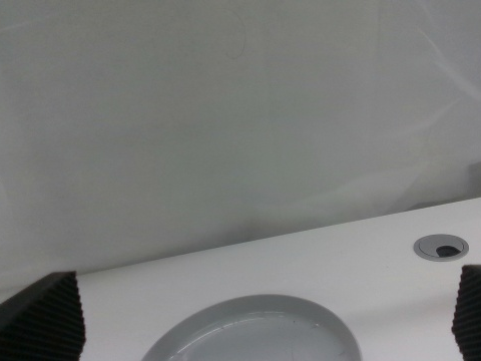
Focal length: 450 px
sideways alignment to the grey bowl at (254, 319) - left 0.8 cm
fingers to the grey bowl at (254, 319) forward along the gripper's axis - 26.6 cm
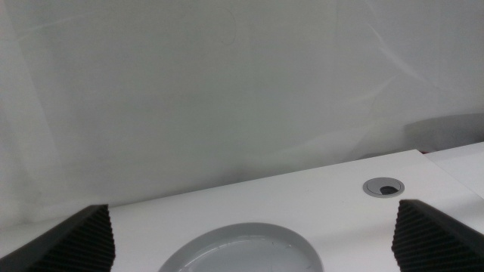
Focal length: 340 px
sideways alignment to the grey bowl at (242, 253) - left 0.7 cm
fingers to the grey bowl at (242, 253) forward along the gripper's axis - 24.2 cm
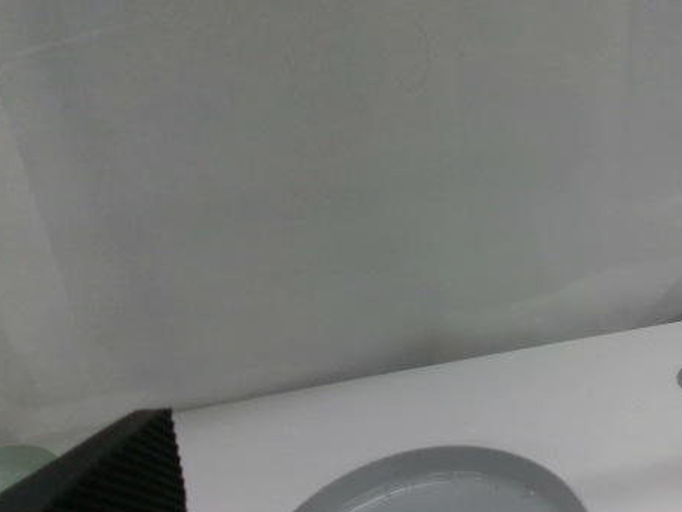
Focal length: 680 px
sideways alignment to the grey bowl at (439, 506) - left 0.7 cm
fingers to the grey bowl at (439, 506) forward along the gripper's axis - 24.2 cm
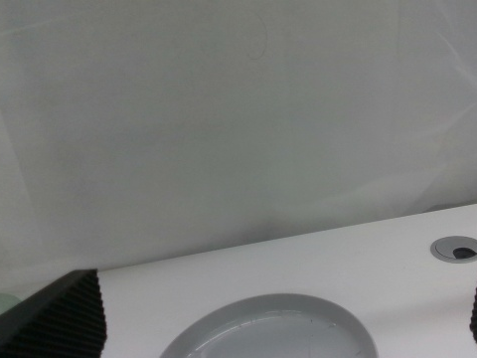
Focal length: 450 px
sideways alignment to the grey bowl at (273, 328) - left 0.7 cm
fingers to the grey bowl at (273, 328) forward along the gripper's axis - 25.0 cm
